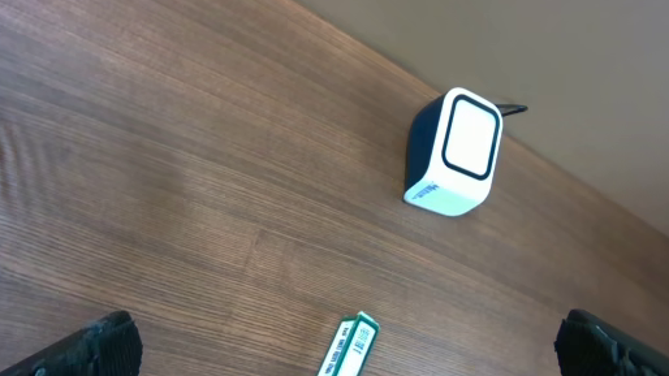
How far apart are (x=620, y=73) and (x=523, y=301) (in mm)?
304

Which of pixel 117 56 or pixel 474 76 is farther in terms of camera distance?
pixel 474 76

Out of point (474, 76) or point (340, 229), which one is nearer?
point (340, 229)

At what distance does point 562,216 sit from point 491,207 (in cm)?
15.7

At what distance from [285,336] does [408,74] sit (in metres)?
0.365

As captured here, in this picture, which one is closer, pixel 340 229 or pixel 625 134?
pixel 340 229

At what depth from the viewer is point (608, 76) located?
0.503 metres

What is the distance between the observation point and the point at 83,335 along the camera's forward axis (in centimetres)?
8.1

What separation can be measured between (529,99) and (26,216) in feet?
1.855

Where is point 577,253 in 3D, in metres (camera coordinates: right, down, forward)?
(0.361, 0.097, 0.611)

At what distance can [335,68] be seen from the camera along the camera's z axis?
1.637ft

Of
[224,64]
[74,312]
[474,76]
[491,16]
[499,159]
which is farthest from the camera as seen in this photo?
[499,159]

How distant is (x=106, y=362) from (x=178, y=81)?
356 millimetres

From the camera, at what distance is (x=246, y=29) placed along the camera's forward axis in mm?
456

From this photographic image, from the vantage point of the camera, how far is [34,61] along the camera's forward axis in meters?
0.345

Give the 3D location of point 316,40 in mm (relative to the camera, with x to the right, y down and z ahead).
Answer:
(-20, -174, 499)

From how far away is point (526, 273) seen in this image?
54.2 cm

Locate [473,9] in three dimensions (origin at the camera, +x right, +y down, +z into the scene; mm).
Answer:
(157, -202, 469)

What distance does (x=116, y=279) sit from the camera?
1.055 ft

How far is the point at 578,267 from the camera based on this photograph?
23.66 inches

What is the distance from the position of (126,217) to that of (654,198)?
78.2cm

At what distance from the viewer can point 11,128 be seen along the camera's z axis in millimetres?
321

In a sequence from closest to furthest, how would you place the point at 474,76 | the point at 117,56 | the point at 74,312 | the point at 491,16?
the point at 74,312, the point at 117,56, the point at 491,16, the point at 474,76
